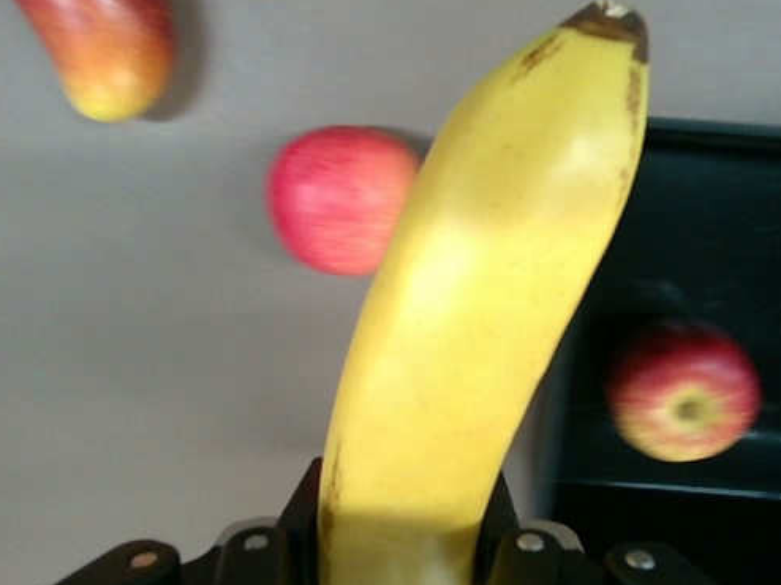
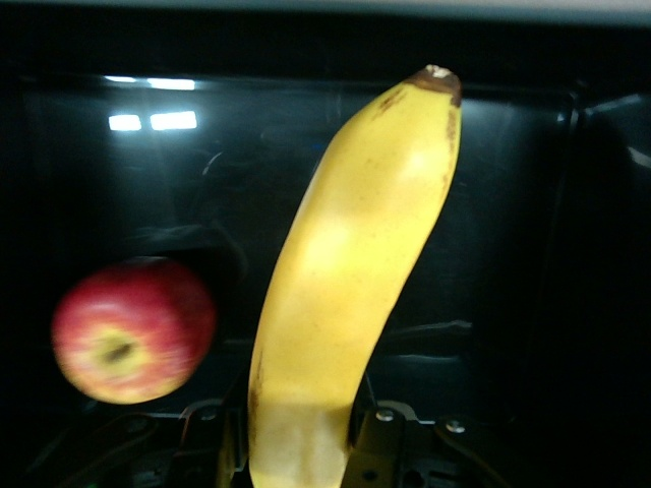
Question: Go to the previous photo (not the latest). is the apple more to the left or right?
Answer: Right.

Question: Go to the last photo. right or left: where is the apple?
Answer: Left.

